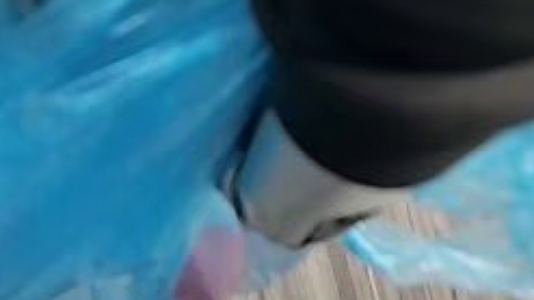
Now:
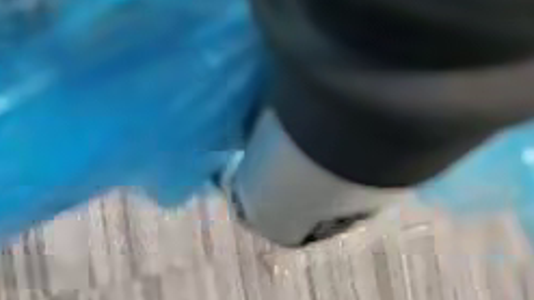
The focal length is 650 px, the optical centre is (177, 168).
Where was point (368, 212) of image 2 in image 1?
on the gripper
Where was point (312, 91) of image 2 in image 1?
on the gripper
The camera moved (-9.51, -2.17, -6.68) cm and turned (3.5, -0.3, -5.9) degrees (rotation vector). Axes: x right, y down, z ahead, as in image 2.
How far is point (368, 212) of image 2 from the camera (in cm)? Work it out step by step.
Match in image 1: it moves with the camera, so can't triangulate
Estimated depth ≈ 8.6 cm
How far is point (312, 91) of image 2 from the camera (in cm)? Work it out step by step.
Match in image 1: it moves with the camera, so can't triangulate
Estimated depth ≈ 6.7 cm
